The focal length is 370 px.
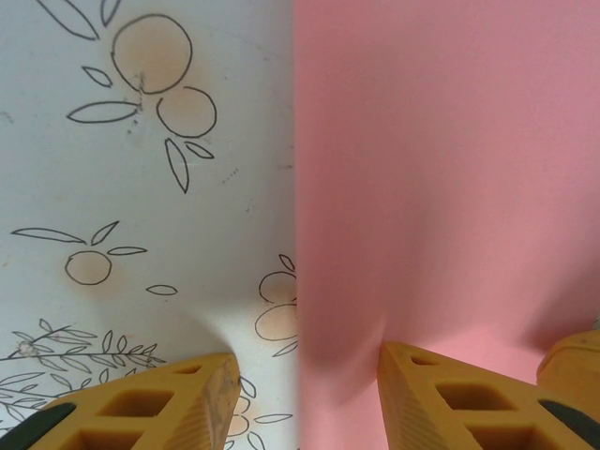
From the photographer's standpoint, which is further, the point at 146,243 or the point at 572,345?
the point at 572,345

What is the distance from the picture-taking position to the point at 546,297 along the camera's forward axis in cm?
10.1

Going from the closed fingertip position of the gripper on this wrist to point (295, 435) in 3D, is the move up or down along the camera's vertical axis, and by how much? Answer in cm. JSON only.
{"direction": "down", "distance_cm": 2.7}

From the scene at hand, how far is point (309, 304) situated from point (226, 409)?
35mm

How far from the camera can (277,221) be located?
75mm

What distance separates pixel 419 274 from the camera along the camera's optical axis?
88 millimetres

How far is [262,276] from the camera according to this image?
0.264ft

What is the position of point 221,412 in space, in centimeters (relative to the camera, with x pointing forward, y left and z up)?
(8.7, 1.8, -4.4)

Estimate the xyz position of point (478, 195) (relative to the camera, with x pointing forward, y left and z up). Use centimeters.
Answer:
(8.2, -4.1, 0.7)

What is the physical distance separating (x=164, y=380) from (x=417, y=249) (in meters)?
0.061

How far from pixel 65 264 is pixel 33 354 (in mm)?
25

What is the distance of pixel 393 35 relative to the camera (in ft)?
0.210

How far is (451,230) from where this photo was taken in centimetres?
8.4

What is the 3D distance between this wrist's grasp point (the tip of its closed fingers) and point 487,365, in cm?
5.7

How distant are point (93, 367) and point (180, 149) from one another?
5.6cm

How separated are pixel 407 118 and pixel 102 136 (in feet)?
0.182

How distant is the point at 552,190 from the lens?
85mm

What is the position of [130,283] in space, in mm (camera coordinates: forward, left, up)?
(76, 34, -12)

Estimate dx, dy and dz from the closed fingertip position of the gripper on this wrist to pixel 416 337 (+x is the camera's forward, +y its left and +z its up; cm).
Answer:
(0.4, -3.0, 0.5)

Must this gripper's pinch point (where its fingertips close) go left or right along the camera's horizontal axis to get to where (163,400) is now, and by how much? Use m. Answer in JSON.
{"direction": "left", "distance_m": 0.028}

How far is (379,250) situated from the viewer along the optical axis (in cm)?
8.3

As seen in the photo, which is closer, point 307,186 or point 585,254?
point 307,186

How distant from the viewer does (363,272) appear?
8.5cm

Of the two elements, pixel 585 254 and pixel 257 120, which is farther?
pixel 585 254
